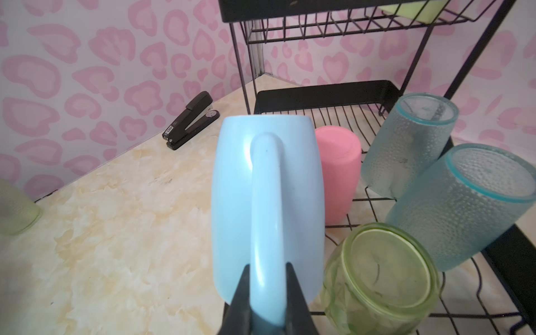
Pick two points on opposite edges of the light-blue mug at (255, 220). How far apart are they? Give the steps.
Real size ≈ 6.6 cm
Edge pixels: (211, 220), (324, 220)
Apparent size = 324 - 211 = 113 px
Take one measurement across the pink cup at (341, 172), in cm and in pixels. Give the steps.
Real size ≈ 10.4 cm
Edge pixels: (336, 126), (346, 213)
Apparent size = √((346 - 336)² + (213 - 126)²) = 88 px
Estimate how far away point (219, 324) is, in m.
0.06
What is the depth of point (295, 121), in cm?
10.2
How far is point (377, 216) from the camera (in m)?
0.26
